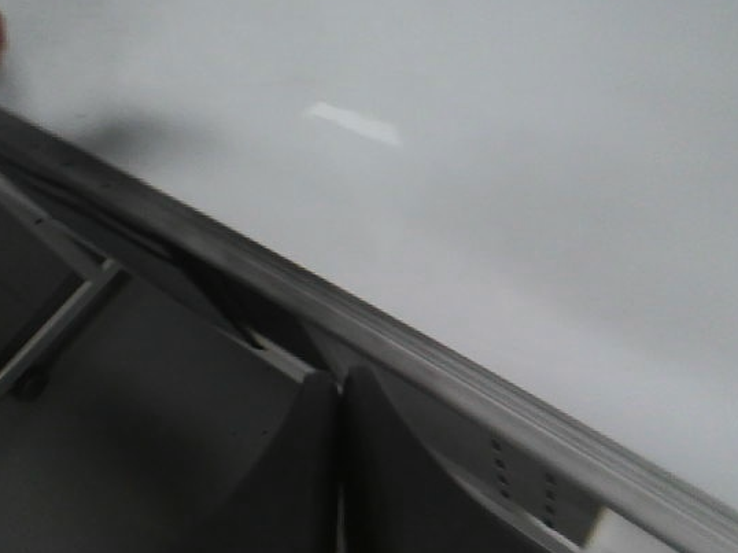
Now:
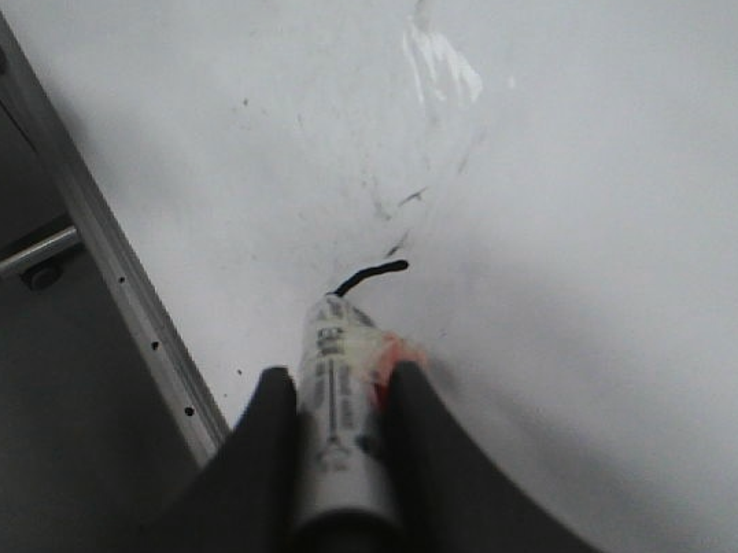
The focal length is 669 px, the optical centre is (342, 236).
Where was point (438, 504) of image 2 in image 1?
on the gripper
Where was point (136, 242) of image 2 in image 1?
[3, 98]
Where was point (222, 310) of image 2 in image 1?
[59, 88]
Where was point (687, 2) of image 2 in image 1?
out of view
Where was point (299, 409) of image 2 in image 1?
on the gripper
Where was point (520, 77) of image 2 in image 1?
out of view
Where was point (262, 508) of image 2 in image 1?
on the gripper
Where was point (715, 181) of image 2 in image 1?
out of view
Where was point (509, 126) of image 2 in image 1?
out of view
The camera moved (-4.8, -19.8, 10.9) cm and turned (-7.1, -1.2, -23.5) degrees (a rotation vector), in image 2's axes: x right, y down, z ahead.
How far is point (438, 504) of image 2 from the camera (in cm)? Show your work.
In image 1: it moves with the camera, so can't triangulate
Depth ≈ 7.3 cm
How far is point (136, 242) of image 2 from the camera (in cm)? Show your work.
In image 1: (3, 98)
Lens distortion: small
Corrected for the turn = (3, 98) rotated by (7.1, 1.2, 23.5) degrees = (108, -115)
Shift in y = -115 − 242 = -357 px
Pixels from centre = -115 − 236 = -351 px
Depth = (focal length × move down − pixels from centre × move ahead) ÷ shift = (669 × (-19.8) − (-351) × 10.9) ÷ (-357) = (-13246.2 − (-3825.9)) ÷ (-357) = -9420.3 ÷ (-357) = 26.4 cm
